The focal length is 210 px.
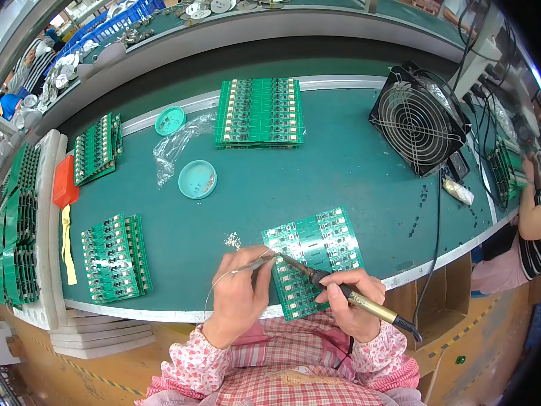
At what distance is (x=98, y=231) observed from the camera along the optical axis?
283 mm

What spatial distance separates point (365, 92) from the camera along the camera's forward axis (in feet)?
1.20

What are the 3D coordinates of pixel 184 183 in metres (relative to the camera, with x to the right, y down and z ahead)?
(-0.145, -0.034, 0.330)

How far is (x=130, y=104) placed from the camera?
387 millimetres

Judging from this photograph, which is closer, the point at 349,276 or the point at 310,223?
the point at 349,276

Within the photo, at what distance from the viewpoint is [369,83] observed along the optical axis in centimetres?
37.1

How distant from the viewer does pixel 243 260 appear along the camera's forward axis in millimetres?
227

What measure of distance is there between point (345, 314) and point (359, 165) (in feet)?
0.77

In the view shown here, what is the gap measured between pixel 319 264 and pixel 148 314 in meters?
0.29

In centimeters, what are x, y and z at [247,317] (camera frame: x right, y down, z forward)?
(-2.5, 14.0, 22.6)

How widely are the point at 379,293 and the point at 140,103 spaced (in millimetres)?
581

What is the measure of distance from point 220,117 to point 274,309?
320 millimetres

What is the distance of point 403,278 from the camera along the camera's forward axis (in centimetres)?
27.5

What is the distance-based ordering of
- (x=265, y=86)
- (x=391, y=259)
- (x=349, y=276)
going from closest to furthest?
(x=349, y=276) < (x=391, y=259) < (x=265, y=86)

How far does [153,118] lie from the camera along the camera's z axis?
1.207ft

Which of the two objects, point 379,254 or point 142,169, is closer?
point 379,254

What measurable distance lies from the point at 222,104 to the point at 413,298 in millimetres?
785

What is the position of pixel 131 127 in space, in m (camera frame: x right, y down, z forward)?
(-0.305, -0.172, 0.366)

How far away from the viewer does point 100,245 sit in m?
0.28

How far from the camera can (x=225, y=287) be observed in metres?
0.22

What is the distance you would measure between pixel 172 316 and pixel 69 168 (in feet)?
1.44

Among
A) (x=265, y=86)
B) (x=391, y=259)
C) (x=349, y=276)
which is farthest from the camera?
(x=265, y=86)
